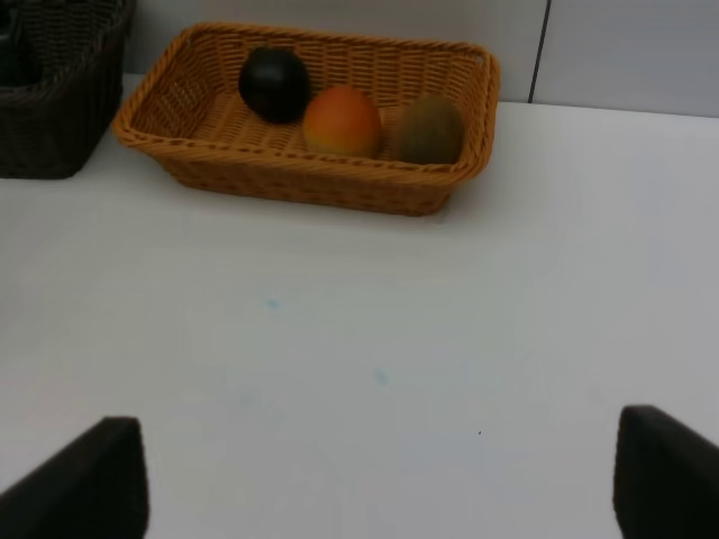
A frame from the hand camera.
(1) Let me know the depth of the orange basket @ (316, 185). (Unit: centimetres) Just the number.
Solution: 53.2
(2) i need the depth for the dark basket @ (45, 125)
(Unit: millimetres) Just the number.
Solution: 540
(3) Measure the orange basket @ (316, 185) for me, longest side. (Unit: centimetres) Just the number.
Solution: 29.7
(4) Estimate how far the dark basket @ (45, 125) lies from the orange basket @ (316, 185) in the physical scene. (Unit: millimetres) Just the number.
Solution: 217
